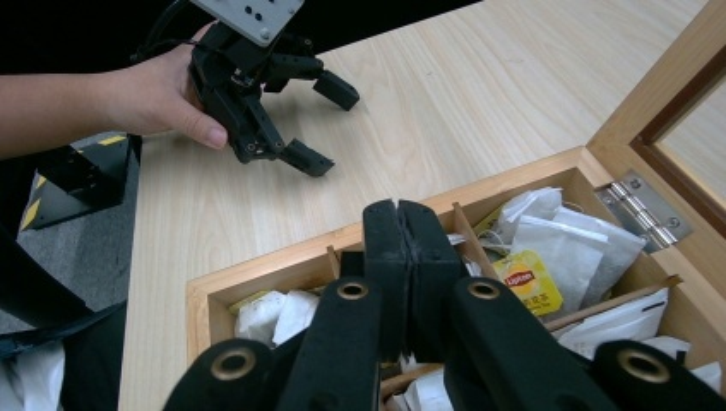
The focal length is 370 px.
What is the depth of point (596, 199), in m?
0.19
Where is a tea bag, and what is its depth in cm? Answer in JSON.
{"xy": [625, 244], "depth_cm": 17.1}
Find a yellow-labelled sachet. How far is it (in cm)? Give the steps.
Pixel: (523, 273)
Edge pixels: (512, 254), (546, 314)
Apparent size = √((546 - 512)² + (314 - 254)²) = 69 px
Physical size ≈ 3.2 cm
Distance from the camera = focal length · physical size / apparent size = 370 · 3.2 / 69 = 17.2 cm
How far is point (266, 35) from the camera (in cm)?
23.8
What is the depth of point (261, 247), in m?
0.29
